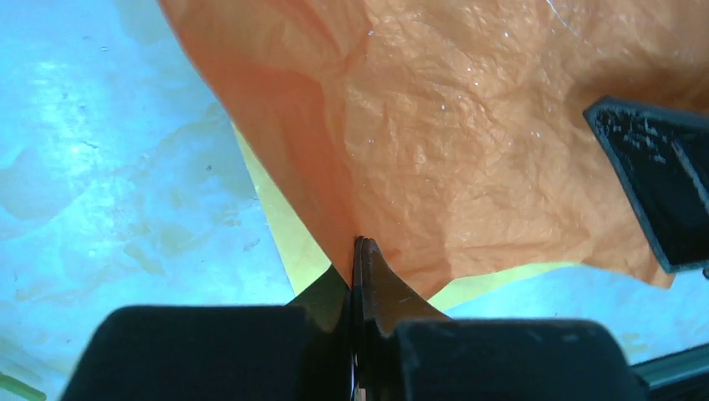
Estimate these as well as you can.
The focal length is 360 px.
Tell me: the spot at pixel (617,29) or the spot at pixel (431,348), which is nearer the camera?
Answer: The spot at pixel (431,348).
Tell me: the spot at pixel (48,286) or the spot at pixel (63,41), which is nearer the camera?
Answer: The spot at pixel (63,41).
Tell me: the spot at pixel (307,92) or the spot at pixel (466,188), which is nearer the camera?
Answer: The spot at pixel (307,92).
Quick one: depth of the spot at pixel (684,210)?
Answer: 6.1 inches.
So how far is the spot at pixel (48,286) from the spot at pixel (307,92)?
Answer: 5.8 inches.
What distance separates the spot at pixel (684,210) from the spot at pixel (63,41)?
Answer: 10.0 inches.
